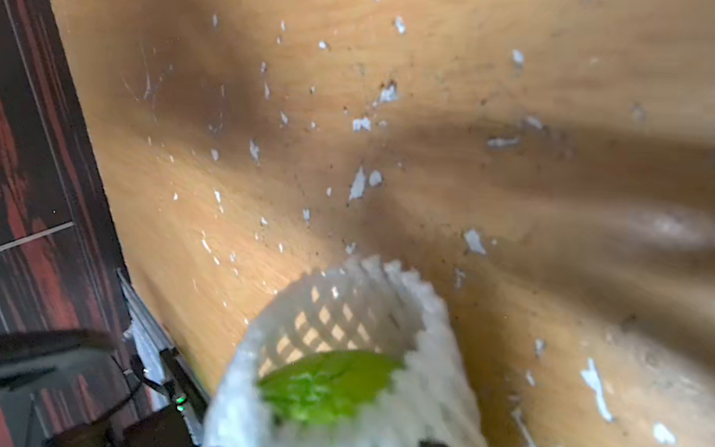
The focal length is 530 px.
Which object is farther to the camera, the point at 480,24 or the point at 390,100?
the point at 390,100

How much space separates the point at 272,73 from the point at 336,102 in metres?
0.038

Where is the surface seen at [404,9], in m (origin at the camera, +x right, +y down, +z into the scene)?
(0.011, -0.047, 0.122)

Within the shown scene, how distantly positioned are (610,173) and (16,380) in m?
0.175

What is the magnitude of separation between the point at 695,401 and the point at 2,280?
0.752m

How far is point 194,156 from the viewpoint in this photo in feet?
0.932

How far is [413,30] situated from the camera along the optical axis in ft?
0.401

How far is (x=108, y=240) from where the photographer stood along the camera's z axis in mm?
716

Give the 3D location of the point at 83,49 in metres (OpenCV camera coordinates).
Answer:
(-0.254, -0.150, 0.453)

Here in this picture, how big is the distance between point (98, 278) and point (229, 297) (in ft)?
1.641

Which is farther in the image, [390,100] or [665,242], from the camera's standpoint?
[390,100]

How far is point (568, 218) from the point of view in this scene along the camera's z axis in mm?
108

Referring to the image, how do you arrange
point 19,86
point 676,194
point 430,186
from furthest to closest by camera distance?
point 19,86 > point 430,186 > point 676,194

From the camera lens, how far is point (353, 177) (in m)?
0.163

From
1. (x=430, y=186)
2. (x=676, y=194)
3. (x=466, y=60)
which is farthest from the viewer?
(x=430, y=186)

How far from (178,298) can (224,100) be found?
0.265 metres

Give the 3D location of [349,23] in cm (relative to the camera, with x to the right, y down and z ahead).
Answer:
(-0.2, -5.1, 14.0)

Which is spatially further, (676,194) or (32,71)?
(32,71)

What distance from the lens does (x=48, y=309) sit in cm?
69.1

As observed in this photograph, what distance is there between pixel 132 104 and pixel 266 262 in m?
0.194

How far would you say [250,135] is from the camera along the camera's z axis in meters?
0.216

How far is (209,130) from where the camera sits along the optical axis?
0.255m

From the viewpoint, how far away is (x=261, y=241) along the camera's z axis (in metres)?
0.244
